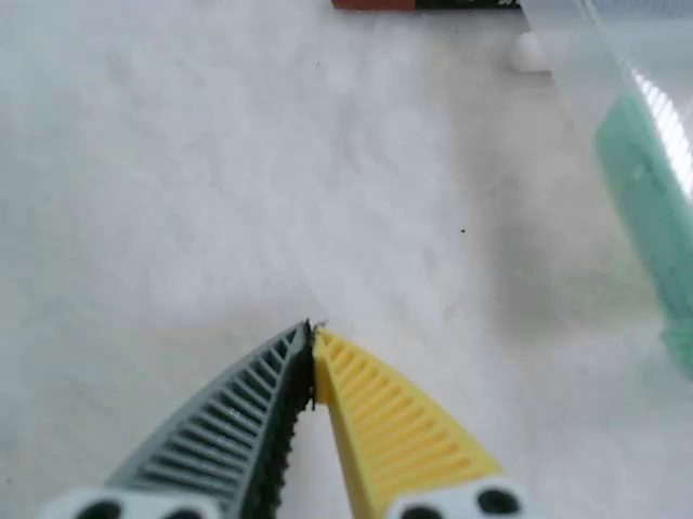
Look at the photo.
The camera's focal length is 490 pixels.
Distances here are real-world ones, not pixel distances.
Prompt: Tell me how far it is between the point at (515,354) and the point at (274,94). Tell me briefly.
Response: Close to 120 millimetres.

Prompt: Depth estimate for the point at (240,315), please. Tell me briefly.
Response: It's roughly 160 millimetres from the lens.

Prompt: Estimate the camera's range to the point at (193,83). Tell me briefly.
Response: 175 millimetres.

Prompt: Which one is closer up, the point at (275,253) or the point at (394,479)? Tell me briefly.
Response: The point at (394,479).

Prompt: Taking 100 millimetres as the threshold, is the point at (515,354) beyond it from the camera? (Y/N)
Response: Y

Prompt: How far from the camera would you say the point at (340,84) is? Tell me briefly.
Response: 173 millimetres.

Prompt: Please report the distance between the lens and the point at (274,94). Tell me briefly.
Response: It's roughly 173 millimetres from the lens.

